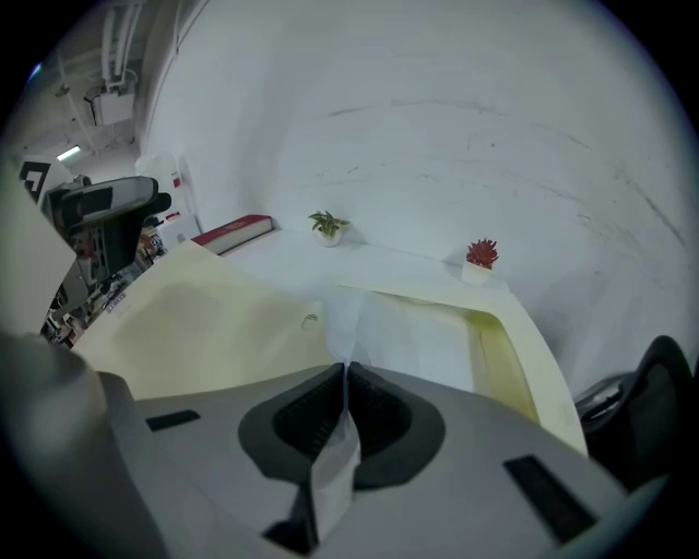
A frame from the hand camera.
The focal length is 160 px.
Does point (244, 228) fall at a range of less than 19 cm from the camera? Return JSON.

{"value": false}

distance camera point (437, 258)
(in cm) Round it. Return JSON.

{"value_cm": 34}

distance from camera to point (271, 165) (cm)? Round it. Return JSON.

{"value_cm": 40}

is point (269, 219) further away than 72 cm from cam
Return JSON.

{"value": false}

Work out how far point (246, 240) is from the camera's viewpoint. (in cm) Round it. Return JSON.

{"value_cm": 47}

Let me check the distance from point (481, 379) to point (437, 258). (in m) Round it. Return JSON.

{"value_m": 0.26}

